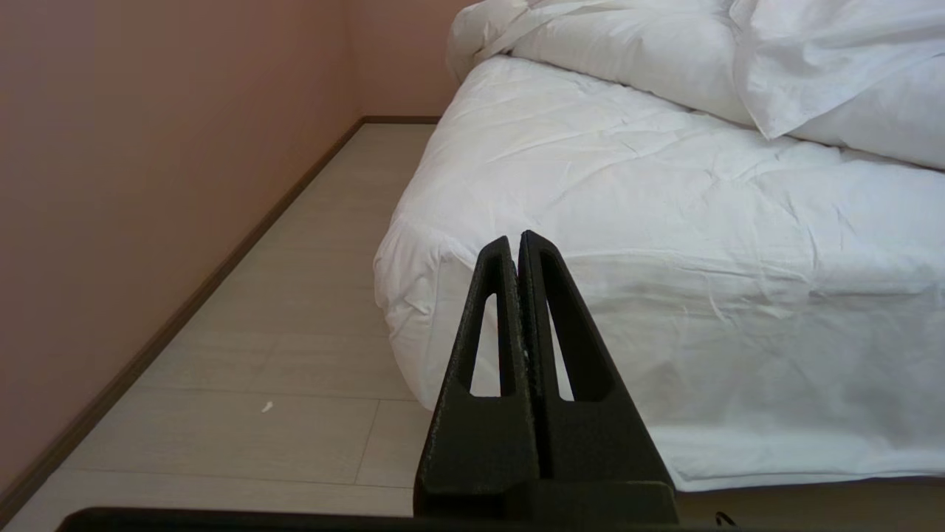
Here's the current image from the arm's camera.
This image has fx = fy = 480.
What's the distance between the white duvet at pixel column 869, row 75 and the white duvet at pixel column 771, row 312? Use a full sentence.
Taking depth into account, the white duvet at pixel column 869, row 75 and the white duvet at pixel column 771, row 312 are 32.8cm apart.
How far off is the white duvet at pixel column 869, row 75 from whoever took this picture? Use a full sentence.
Relative to the camera, the white duvet at pixel column 869, row 75 sits at a depth of 54.4cm.
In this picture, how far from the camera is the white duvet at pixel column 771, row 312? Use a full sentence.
The distance between the camera and the white duvet at pixel column 771, row 312 comes out to 45.2cm.
